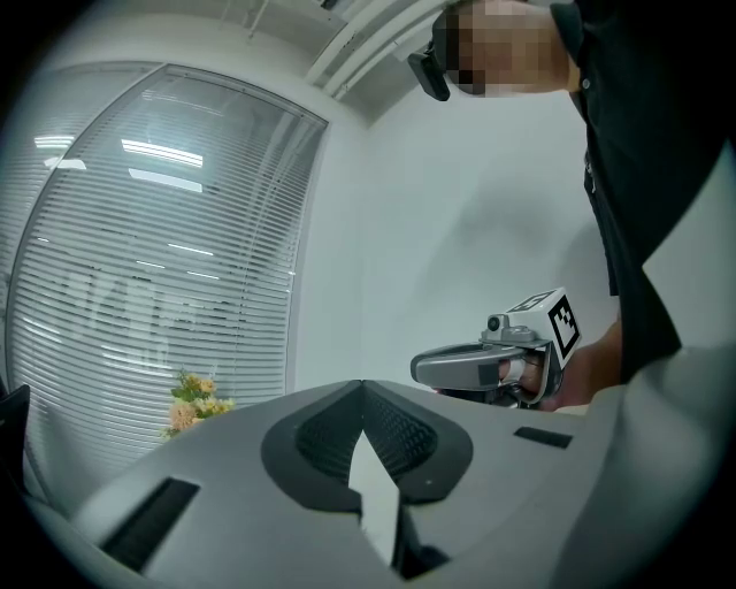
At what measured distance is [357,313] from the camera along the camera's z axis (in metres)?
0.720

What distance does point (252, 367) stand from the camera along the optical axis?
0.457 meters

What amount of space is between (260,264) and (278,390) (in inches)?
16.77

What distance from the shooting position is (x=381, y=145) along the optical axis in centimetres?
85.8

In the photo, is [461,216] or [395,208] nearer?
[461,216]

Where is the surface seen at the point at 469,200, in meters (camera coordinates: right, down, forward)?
(0.320, -0.295, 0.458)

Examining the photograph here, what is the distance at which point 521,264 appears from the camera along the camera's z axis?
1.125 feet

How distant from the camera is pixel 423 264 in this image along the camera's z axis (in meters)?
0.554

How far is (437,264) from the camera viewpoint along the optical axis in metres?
0.519

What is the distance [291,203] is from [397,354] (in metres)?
0.712

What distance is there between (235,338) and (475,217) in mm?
804

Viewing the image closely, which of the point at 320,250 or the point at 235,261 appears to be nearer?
the point at 235,261

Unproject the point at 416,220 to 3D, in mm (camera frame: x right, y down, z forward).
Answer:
(183, -277, 599)

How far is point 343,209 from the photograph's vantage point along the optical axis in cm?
76.7

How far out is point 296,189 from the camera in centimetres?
64.3

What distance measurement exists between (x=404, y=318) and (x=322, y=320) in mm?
293

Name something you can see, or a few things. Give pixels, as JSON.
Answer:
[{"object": "window", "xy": [160, 287]}]

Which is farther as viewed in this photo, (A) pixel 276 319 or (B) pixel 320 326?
(B) pixel 320 326
